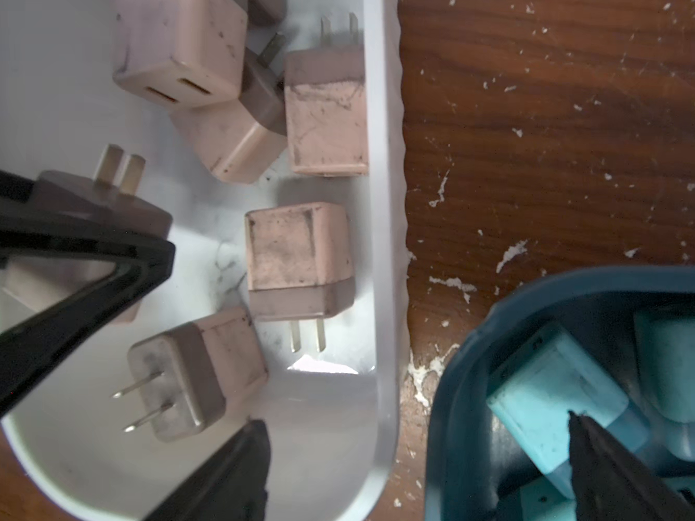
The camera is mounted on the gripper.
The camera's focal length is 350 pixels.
The lateral correction needed for the white tub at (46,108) is to the left.
Measured along the approach axis, the fingertips are short of the white tub by 91 mm.
